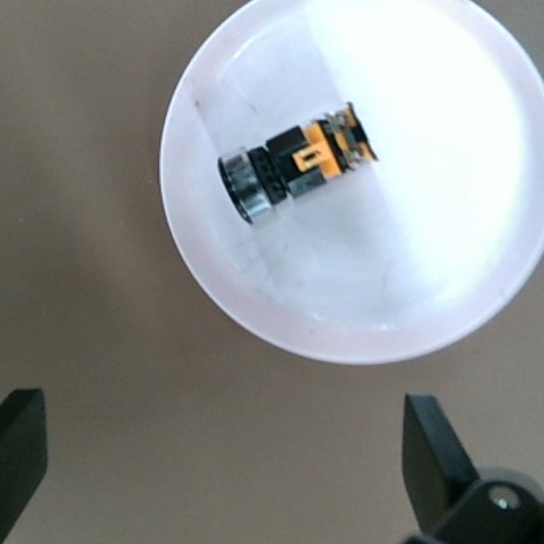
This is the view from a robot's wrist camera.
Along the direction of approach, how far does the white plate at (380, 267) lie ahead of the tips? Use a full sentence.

For the fingertips to be even with the white plate at (380, 267), the arm must advance 14 centimeters.

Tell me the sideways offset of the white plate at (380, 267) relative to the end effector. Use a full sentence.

The lateral offset of the white plate at (380, 267) from the gripper fingertips is 7 centimeters right.

